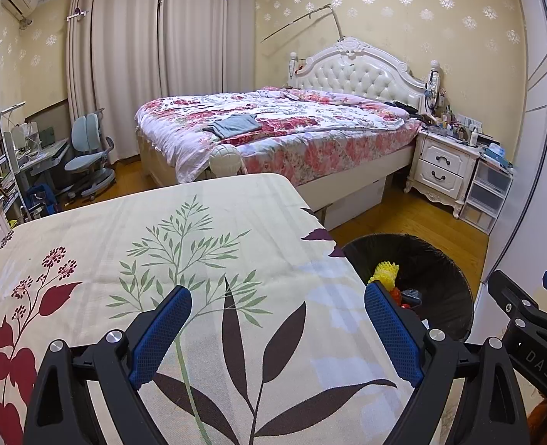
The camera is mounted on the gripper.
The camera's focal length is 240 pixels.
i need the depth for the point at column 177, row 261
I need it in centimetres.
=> Approximately 27.3 cm
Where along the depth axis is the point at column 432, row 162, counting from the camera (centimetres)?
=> Approximately 147.9 cm
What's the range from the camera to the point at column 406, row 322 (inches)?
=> Approximately 3.1 in
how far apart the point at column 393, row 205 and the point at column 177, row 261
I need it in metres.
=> Approximately 1.676 m
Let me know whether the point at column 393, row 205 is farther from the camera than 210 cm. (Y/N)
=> N
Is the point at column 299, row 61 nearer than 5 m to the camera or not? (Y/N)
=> Y
